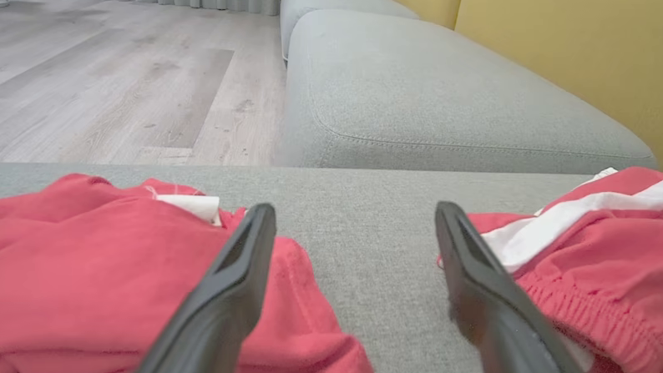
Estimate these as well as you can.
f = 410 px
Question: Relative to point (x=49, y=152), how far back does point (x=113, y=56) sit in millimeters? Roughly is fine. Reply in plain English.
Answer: Approximately 784 mm.

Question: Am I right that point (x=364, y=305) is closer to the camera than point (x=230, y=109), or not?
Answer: Yes

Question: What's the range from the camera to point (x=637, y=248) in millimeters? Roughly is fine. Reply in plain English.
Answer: It's 189 mm away.

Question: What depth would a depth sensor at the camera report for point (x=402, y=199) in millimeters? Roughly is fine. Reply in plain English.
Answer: Roughly 293 mm from the viewpoint.

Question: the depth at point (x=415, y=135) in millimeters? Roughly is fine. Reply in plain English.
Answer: It's 525 mm away.

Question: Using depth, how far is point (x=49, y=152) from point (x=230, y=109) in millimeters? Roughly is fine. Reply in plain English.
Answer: I get 549 mm.

